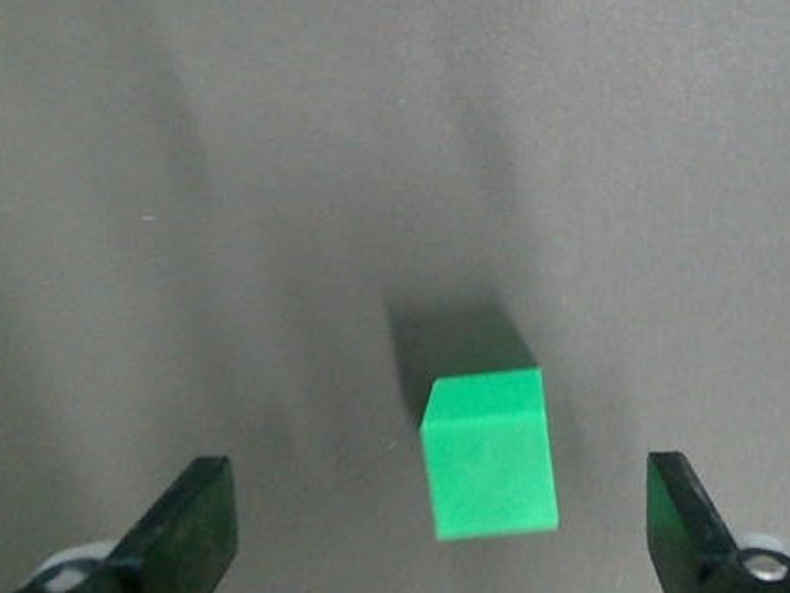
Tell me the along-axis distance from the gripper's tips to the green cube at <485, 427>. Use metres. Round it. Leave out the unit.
0.04
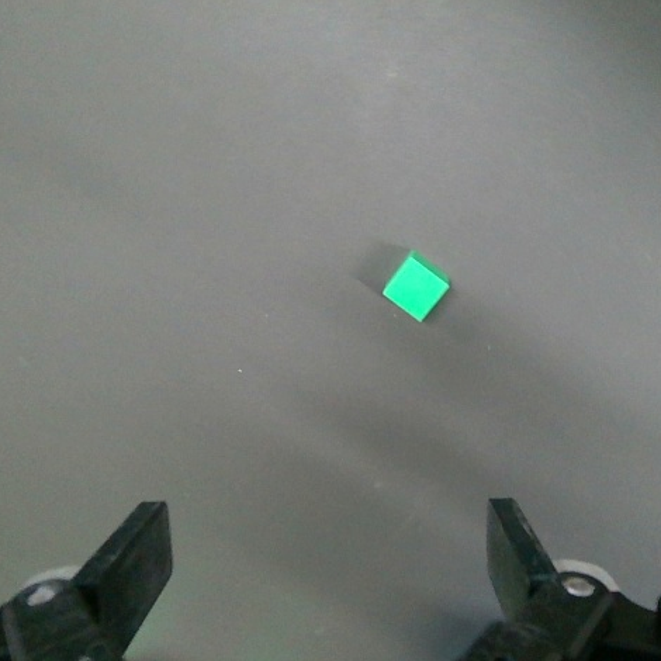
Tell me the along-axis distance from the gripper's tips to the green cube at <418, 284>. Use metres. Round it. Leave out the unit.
0.26
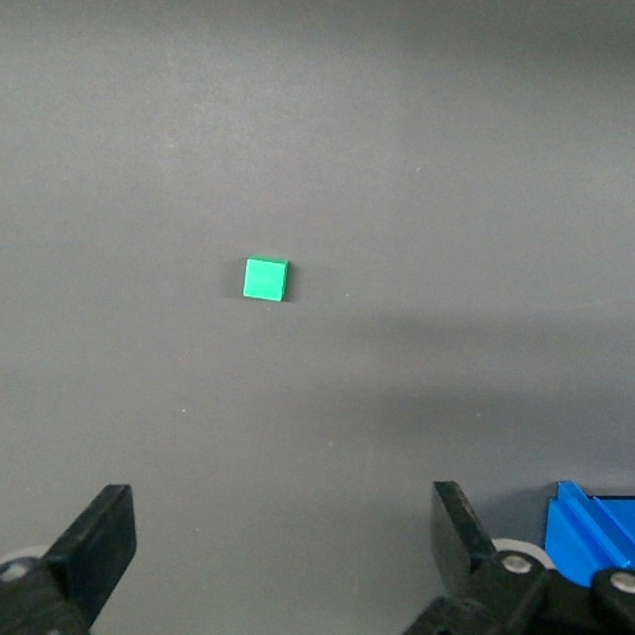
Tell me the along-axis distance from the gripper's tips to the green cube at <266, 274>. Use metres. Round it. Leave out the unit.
0.33
